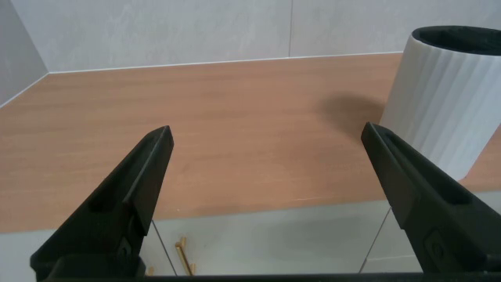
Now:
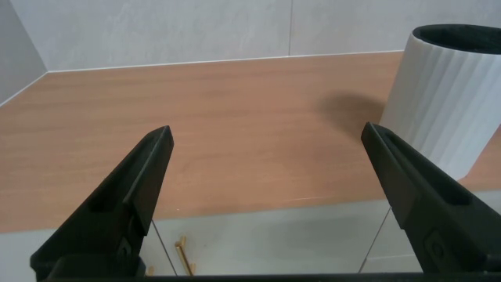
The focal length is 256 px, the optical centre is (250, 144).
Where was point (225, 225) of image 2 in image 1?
[226, 225]
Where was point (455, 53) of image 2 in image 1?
[453, 54]
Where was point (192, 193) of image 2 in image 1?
[192, 193]
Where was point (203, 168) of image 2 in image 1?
[204, 168]
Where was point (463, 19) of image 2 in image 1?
[462, 21]
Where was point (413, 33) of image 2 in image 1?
[413, 34]
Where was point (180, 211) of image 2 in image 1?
[180, 212]
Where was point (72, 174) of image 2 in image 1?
[73, 174]
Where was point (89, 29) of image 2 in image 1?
[90, 30]
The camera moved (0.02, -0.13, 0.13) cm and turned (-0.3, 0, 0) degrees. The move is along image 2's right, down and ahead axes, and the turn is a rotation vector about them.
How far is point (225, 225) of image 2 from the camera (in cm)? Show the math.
In image 1: (226, 225)
Lens distortion: small
Without the rotation = (226, 225) rotated by (0.3, 0, 0) degrees = (226, 224)
Shift in x = 226 - 225 = 1 px, too small to triangulate
Estimated depth: about 38.8 cm
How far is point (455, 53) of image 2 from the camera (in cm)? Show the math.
In image 1: (453, 54)
Lens distortion: small
Without the rotation = (453, 54) rotated by (0.3, 0, 0) degrees = (453, 52)
Shift in x = 453 - 455 = -2 px, too small to triangulate
Estimated depth: about 29.9 cm
